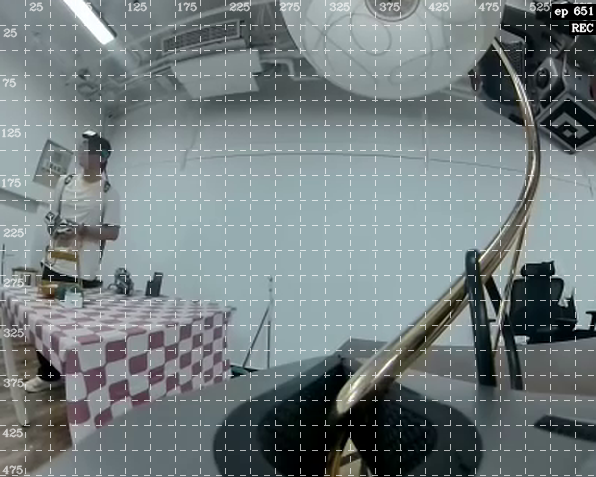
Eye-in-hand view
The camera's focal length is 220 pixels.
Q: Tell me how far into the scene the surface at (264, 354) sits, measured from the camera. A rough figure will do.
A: 1.8 metres
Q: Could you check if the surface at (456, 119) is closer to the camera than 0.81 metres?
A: no
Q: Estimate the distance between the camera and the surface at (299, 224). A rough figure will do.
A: 1.9 metres
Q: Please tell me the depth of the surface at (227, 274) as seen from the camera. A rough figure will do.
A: 2.0 metres
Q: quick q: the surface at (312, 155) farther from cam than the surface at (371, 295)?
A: yes
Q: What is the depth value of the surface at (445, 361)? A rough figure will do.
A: 0.5 metres
